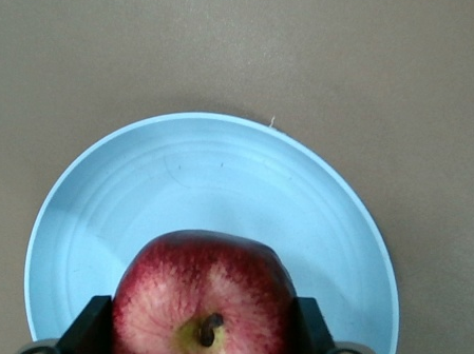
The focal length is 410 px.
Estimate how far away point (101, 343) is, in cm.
14.1
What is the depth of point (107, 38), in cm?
23.4
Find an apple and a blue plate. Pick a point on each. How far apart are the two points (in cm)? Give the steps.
Apple: at (203, 351), depth ≈ 13.2 cm
Blue plate: at (215, 172), depth ≈ 22.3 cm
Offset in the image plane ≈ 5.9 cm
Depth offset = 22.3 - 13.2 = 9.1 cm
Distance = √(offset in the image plane² + depth offset²) = √(5.9² + 9.1²) = 10.8 cm
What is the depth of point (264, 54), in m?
0.22
